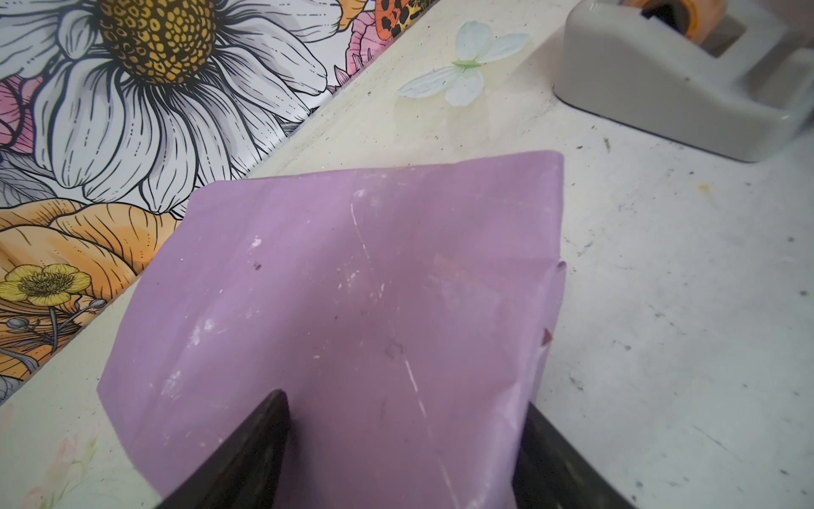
Measured at the fingertips, my distance to the lilac paper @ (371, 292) is 3.7 cm.
